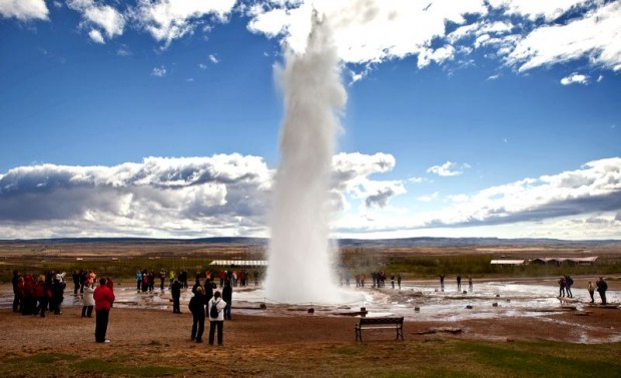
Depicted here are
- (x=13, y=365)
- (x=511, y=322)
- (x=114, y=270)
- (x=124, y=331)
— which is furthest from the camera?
(x=114, y=270)

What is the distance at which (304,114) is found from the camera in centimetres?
3556

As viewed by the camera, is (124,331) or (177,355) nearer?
(177,355)

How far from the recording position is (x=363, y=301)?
32.1m

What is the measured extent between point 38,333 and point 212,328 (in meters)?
6.05

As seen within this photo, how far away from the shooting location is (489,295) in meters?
37.2

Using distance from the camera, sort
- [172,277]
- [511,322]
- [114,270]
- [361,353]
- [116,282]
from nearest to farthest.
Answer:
[361,353], [511,322], [172,277], [116,282], [114,270]

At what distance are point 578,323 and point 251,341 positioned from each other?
1455cm

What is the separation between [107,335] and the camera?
1658cm

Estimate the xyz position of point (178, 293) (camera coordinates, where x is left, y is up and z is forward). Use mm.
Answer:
(5904, -4670, 23234)

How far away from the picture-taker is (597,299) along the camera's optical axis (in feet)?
108

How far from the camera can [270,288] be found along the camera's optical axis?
32375mm

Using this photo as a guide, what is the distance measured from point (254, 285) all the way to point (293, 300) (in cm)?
1726

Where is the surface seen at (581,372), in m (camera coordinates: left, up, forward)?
(-6.22, -4.20, 11.89)

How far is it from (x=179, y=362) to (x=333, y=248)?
25.4 metres

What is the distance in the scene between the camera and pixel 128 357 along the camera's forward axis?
12242mm

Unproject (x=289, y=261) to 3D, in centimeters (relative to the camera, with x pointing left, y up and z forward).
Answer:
(128, -449, 3228)

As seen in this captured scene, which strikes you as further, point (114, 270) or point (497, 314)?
point (114, 270)

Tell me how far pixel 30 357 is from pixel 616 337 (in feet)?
60.6

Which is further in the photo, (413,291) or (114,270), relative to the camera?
(114,270)

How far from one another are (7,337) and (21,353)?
10.9 ft

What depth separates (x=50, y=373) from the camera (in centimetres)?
1030

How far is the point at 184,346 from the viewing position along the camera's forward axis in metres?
14.3
